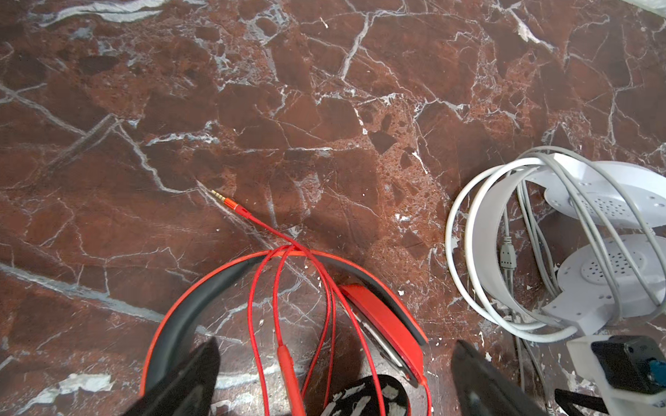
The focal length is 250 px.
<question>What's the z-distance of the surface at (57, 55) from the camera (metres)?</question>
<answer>0.198</answer>
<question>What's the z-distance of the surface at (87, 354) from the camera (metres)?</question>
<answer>0.183</answer>
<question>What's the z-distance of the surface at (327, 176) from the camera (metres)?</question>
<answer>0.248</answer>
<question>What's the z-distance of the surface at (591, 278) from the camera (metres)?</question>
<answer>0.281</answer>
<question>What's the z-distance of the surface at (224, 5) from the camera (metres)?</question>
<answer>0.237</answer>
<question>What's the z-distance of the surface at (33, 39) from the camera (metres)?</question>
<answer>0.195</answer>
